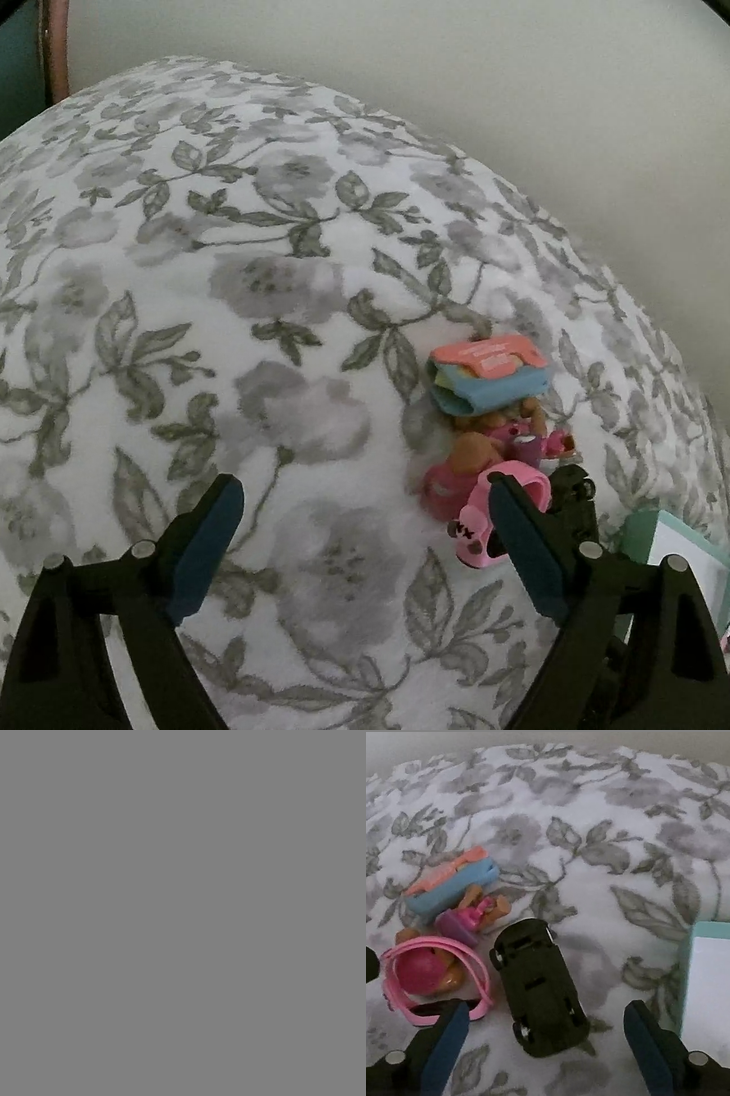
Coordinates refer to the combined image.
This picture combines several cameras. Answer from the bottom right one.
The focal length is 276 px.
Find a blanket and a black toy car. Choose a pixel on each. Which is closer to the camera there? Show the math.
Blanket: pixel (629, 829), depth ≈ 20.7 cm
Black toy car: pixel (539, 988), depth ≈ 13.3 cm
Depths: 13.3 < 20.7
Answer: black toy car
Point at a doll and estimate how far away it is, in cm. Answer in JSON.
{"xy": [432, 972], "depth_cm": 15.0}
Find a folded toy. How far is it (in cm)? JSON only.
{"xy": [454, 883], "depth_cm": 18.0}
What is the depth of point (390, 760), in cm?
43.3
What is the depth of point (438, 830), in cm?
25.6
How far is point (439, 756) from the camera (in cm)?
37.7
